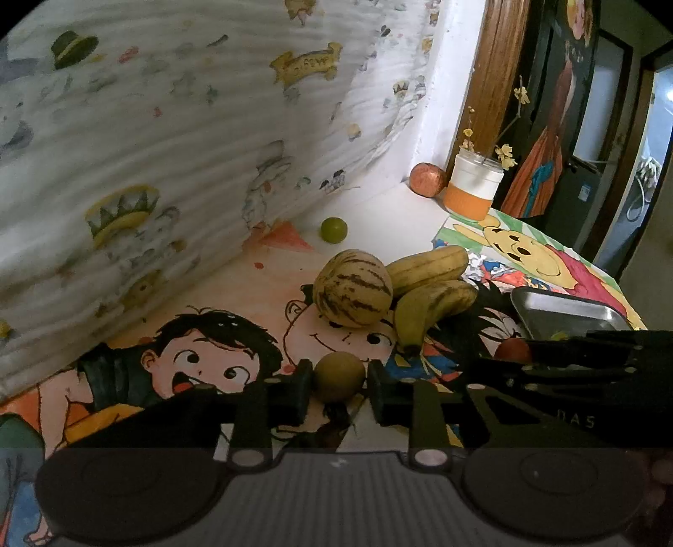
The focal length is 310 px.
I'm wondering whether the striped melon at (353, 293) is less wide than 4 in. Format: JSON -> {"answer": true}
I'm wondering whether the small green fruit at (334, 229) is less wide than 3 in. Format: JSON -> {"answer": true}
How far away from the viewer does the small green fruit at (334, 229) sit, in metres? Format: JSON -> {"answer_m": 0.301}
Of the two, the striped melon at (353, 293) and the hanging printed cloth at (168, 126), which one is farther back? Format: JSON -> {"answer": "striped melon"}
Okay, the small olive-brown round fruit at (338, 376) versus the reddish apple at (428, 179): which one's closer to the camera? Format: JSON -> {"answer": "small olive-brown round fruit"}
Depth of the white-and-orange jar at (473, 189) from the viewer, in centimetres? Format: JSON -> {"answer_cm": 43.5}
